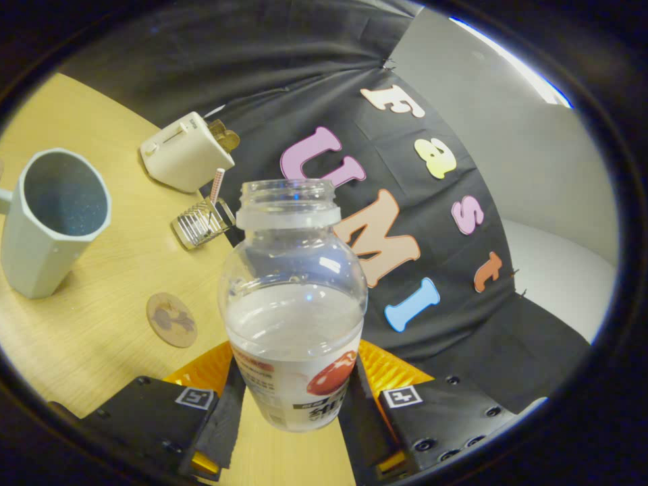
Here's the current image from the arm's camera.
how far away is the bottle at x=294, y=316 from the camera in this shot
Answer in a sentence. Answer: I'd say 7.7 centimetres.
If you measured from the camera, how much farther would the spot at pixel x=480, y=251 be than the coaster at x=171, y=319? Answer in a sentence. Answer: My estimate is 83.6 centimetres.
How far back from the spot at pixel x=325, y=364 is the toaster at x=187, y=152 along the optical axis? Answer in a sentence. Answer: The toaster at x=187, y=152 is 27.9 centimetres farther back.
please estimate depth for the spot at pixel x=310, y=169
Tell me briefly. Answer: 89.2 centimetres from the camera.
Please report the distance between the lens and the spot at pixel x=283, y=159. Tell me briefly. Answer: Around 87.8 centimetres.
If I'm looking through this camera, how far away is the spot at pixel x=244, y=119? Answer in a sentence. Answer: The spot at pixel x=244, y=119 sits about 86.3 centimetres away.
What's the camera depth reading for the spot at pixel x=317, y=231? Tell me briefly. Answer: Close to 8.5 centimetres.
